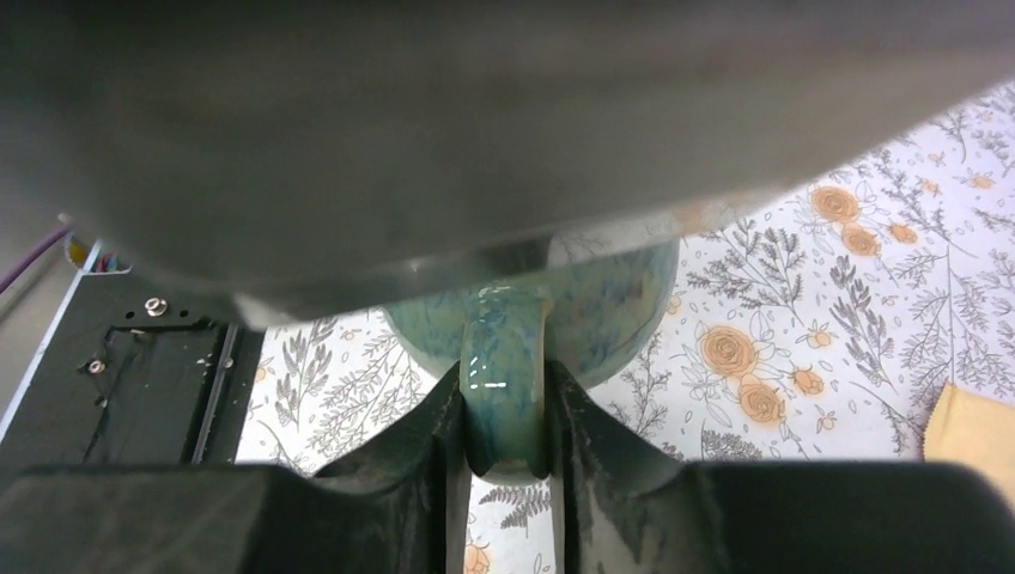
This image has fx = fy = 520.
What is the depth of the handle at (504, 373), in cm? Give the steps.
Actual size ~ 5.0 cm
Endpoints: (502, 483), (506, 286)
Size in the image = sqrt((506 - 502)**2 + (483 - 286)**2) = 197 px
Distance from the camera = focal length * actual size / size in the image = 520 * 5.0 / 197 = 13.2 cm
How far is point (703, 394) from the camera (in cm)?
35.2
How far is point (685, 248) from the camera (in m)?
0.414
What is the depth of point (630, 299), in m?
0.157
